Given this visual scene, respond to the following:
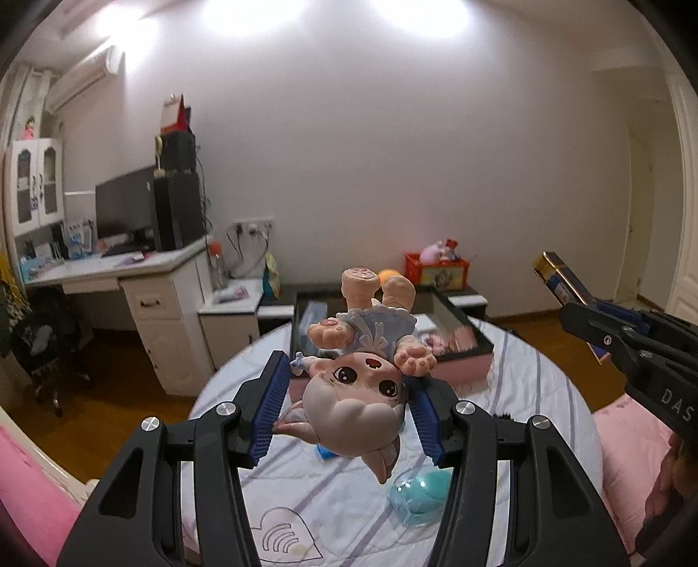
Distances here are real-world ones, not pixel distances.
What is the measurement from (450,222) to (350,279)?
1572mm

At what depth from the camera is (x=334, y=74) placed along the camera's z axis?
1.123 metres

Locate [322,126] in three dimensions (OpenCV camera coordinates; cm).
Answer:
(-10.5, -84.3, 123.4)

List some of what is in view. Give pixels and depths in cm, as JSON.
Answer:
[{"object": "round striped bed", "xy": [545, 393], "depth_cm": 28.1}, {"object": "teal ball", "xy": [421, 493], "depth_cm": 17.2}, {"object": "pink cat figurine", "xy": [356, 404], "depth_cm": 7.8}]

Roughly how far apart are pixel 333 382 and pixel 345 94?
1.521m

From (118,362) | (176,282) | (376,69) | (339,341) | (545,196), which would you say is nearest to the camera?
(339,341)

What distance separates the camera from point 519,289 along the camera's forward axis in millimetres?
1703

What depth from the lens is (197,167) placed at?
1228 millimetres

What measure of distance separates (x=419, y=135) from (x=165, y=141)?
1319 millimetres

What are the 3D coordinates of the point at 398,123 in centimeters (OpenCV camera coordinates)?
(30.4, -89.3, 125.4)

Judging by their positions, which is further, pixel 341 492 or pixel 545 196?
pixel 545 196

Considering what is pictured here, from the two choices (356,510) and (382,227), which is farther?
(382,227)

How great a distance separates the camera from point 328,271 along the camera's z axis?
1.528 m

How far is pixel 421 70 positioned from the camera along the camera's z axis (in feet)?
3.707

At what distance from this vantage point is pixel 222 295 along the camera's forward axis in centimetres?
127.2

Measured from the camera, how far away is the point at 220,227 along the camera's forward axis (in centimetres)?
138.0

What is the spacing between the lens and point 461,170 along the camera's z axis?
1.373 m

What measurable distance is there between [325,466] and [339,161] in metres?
1.372
